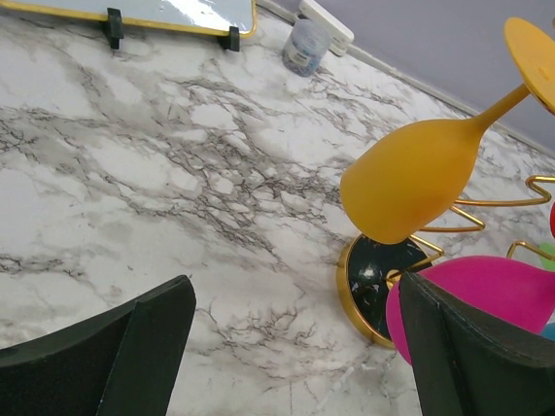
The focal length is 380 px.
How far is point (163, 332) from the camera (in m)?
0.117
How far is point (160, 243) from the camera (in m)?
0.378
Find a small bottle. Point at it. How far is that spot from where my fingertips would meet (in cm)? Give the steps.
Where the fingertips would meet: pixel (296, 281), depth: about 14.9 cm
Small bottle: pixel (307, 44), depth: about 54.3 cm
Ahead = object depth - fingertip depth = 54.3 - 14.9 = 39.4 cm
Right of the fingertips: about -0.3 cm
Down from the fingertips: about -29.1 cm
Straight-line distance = sqrt(ahead^2 + right^2 + down^2) = sqrt(39.4^2 + (-0.3)^2 + (-29.1)^2) = 49.0 cm
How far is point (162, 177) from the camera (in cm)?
40.7
